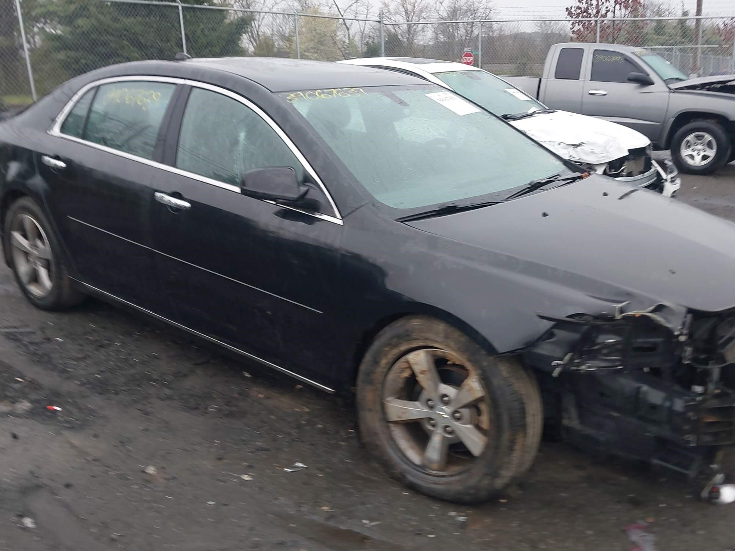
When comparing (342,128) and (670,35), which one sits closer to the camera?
(342,128)

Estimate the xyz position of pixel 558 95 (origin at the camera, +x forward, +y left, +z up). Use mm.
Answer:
(12075, -3075, 2898)

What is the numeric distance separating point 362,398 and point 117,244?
1927mm

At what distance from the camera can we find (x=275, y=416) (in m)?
4.07

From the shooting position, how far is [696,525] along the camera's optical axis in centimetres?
310

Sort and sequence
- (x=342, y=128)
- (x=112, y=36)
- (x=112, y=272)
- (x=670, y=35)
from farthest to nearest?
(x=670, y=35) > (x=112, y=36) > (x=112, y=272) > (x=342, y=128)

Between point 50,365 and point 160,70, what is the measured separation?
1850 mm

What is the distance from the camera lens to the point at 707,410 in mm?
2829

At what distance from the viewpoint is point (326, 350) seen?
360 cm

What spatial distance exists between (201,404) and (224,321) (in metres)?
0.51

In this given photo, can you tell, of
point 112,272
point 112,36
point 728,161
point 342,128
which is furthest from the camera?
point 112,36

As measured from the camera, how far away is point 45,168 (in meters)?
4.91

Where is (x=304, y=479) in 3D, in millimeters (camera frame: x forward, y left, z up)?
(3486, 287, -924)

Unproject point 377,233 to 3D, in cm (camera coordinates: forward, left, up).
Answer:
(339, -5, 19)

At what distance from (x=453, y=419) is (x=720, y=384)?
1.06 metres

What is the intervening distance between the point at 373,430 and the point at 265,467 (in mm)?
548

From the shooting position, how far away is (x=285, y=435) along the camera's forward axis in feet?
12.7

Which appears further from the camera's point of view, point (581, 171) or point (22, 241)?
point (22, 241)

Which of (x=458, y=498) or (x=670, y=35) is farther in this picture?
(x=670, y=35)

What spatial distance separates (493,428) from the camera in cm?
304

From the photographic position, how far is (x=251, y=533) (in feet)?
10.1

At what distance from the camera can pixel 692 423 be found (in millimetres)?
2807

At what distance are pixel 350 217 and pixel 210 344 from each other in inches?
47.9
